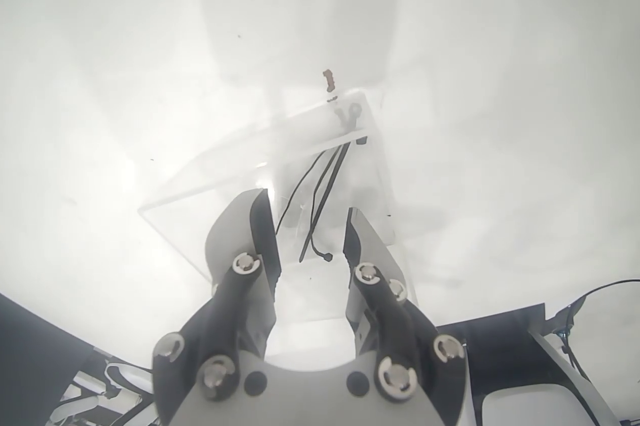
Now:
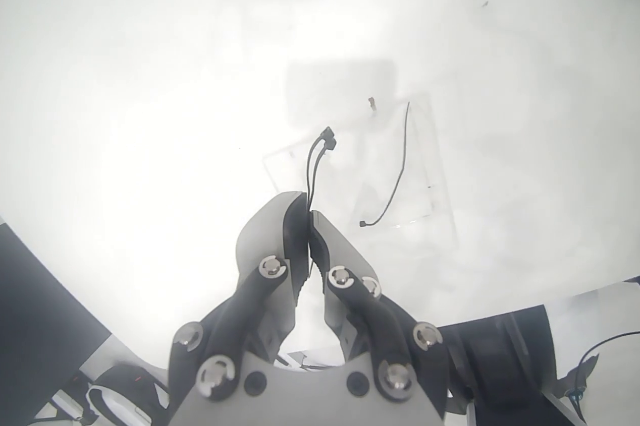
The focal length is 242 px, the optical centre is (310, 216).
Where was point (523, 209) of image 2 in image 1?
[544, 210]
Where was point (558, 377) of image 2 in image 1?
[547, 318]
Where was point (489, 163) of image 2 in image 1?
[507, 156]
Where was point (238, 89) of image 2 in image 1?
[122, 76]
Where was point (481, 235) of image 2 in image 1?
[488, 242]
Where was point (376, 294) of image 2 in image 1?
on the gripper
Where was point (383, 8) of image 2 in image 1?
out of view
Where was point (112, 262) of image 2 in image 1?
[62, 289]
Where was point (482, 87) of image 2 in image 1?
[505, 42]
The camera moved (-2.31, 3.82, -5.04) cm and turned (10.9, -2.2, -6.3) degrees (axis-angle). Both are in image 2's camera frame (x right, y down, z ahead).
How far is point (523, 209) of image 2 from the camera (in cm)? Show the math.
Same point in image 1: (544, 210)
Lens distortion: too large to triangulate
Depth by eye ≈ 16.4 cm
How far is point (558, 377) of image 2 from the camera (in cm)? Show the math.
Same point in image 1: (547, 318)
Lens distortion: too large to triangulate
Depth by eye ≈ 62.7 cm
